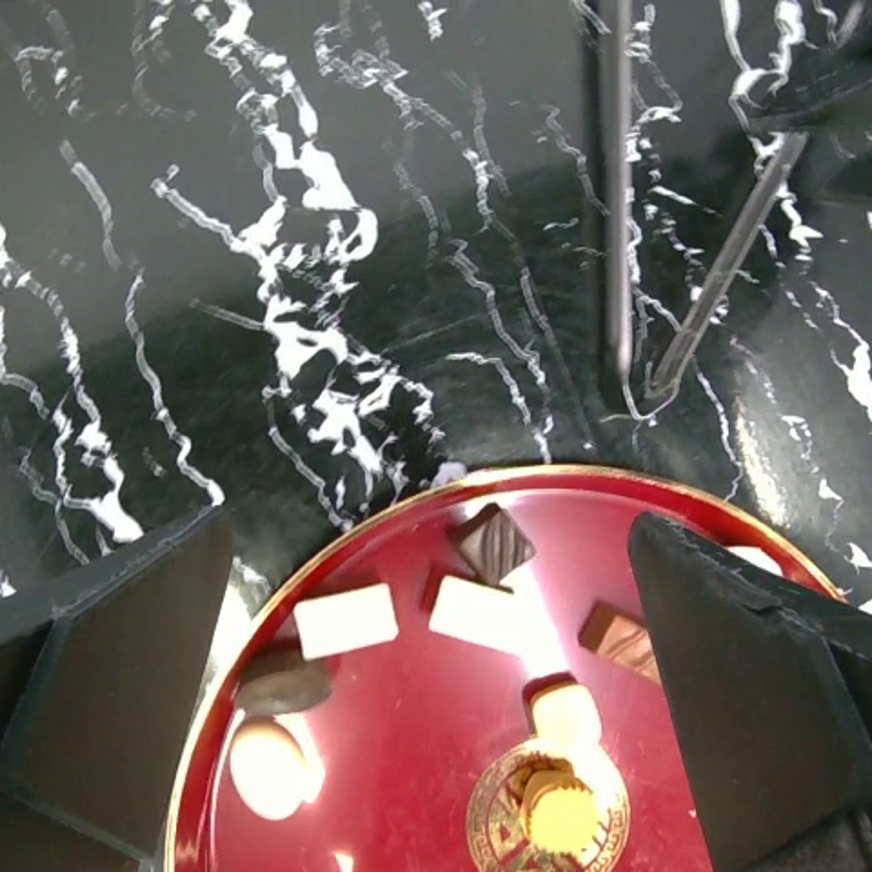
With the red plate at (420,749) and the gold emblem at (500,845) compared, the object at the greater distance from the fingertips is the gold emblem.
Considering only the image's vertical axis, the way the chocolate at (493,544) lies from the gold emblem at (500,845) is up.
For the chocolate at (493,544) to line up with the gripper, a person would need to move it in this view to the left.
